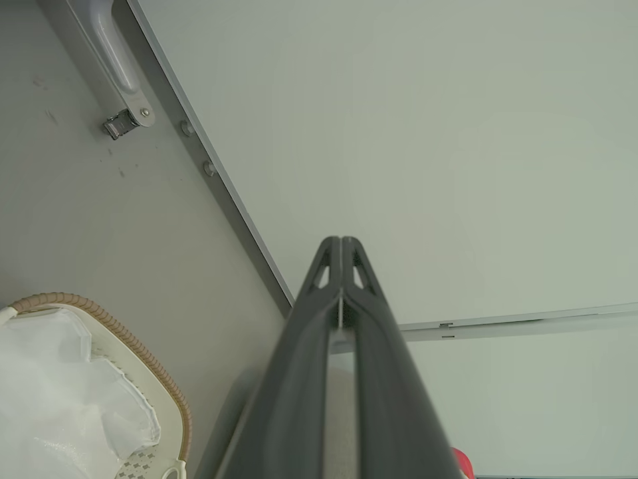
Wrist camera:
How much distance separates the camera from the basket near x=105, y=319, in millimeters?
361 mm
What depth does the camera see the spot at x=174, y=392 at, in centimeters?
43.2 cm
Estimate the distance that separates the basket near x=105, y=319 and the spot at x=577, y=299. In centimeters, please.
92.0 cm
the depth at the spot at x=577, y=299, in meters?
0.725 m
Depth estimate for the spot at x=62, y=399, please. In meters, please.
0.392 m
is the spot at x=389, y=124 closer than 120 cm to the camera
yes
